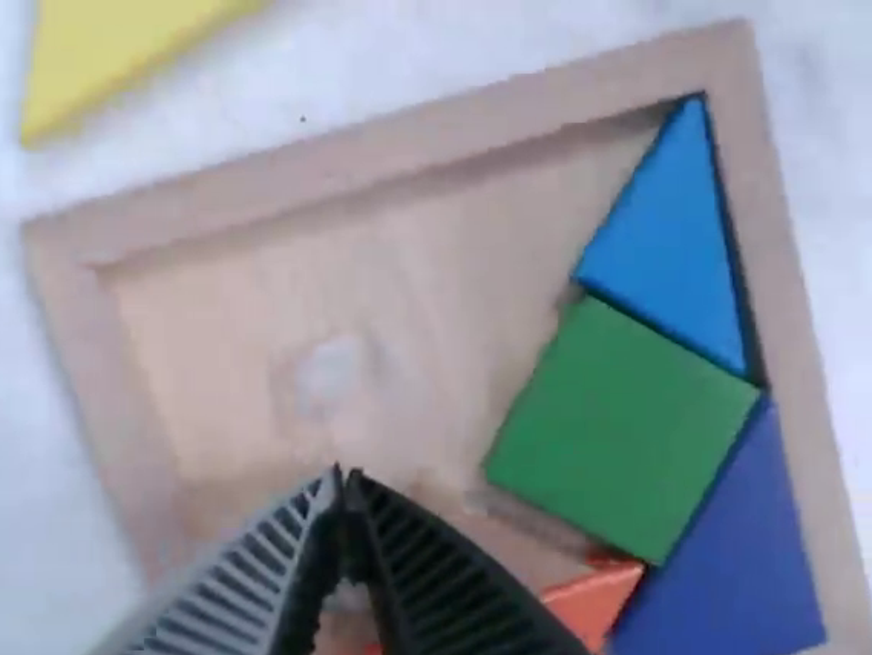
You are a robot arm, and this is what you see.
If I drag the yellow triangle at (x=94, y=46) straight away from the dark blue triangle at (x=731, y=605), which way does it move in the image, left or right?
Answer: left
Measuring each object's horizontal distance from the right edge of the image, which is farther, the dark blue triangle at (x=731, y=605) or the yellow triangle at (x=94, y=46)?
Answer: the yellow triangle
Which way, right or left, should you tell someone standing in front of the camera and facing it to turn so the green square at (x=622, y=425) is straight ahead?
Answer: left
